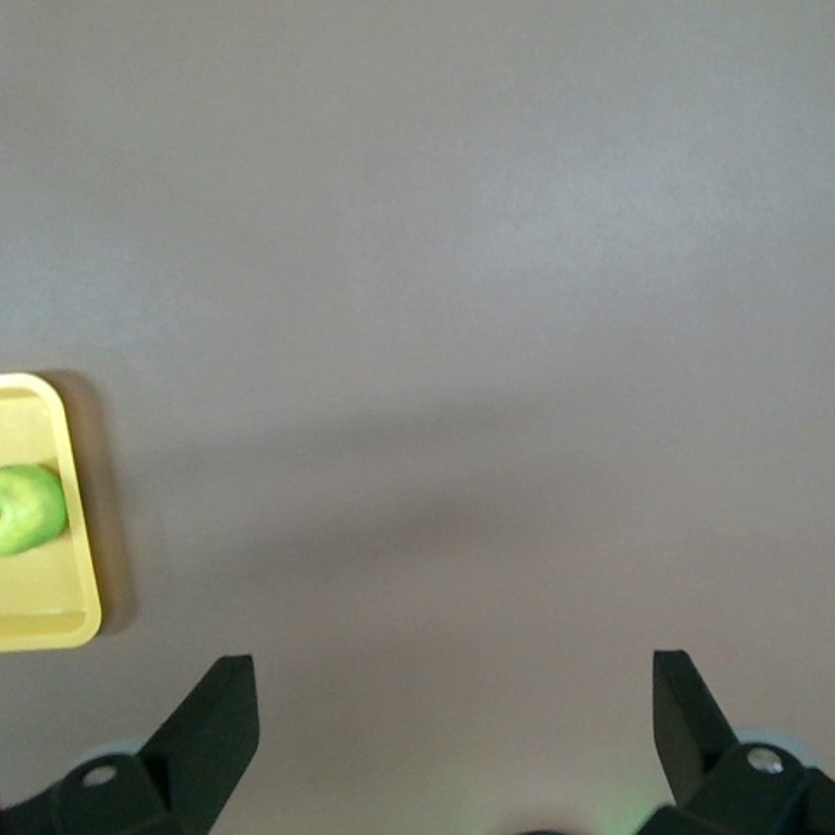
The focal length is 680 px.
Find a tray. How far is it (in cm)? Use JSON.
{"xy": [26, 618], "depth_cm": 66.2}
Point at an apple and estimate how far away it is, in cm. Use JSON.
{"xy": [9, 508], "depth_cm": 59.2}
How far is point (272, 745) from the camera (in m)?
0.688
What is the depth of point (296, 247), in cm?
59.8
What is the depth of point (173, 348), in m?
0.618
